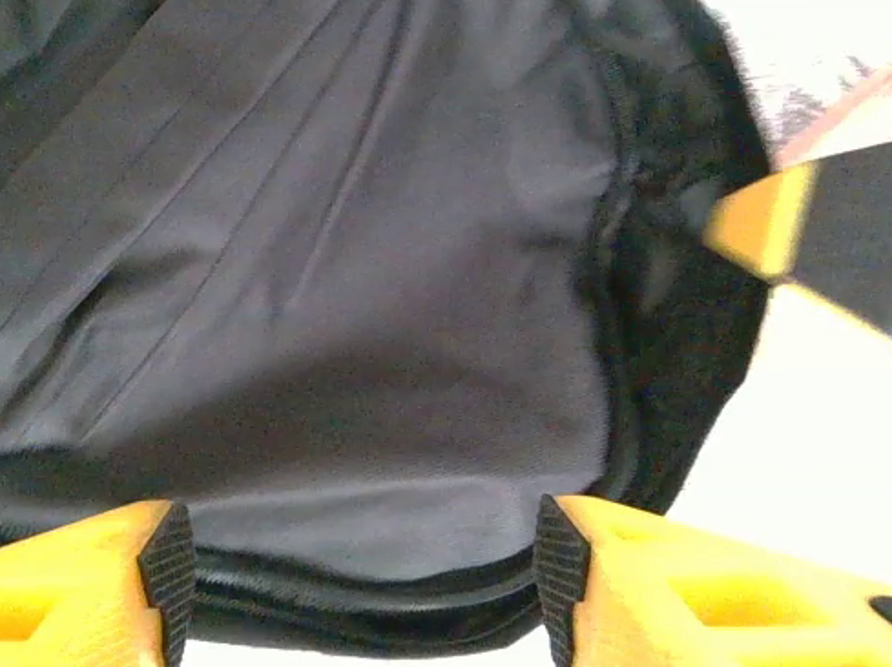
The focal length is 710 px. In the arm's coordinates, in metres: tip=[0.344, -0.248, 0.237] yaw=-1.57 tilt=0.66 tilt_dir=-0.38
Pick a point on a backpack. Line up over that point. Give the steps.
Backpack: pixel (258, 179)
Where the gripper would land: (247, 449)
Offset right in the picture: about 0.003 m
Offset up in the picture: about 0.085 m
Picture right, in the arm's axes = (cos(yaw), sin(yaw)) = (cos(-1.57), sin(-1.57)) = (0.001, -1.000)
Picture up, in the arm's axes = (-sin(yaw), cos(yaw)) = (1.000, 0.001)
Move = offset right * picture right + offset up * picture up = 0.003 * (0.001, -1.000) + 0.085 * (1.000, 0.001) = (0.085, -0.003) m
Goal = tip + move = (0.344, -0.248) + (0.085, -0.003) = (0.429, -0.251) m
Distance to move = sqrt(0.085^2 + (-0.003)^2) = 0.085 m
Lined up already (within 0.02 m)? 0.085 >= 0.02, so no
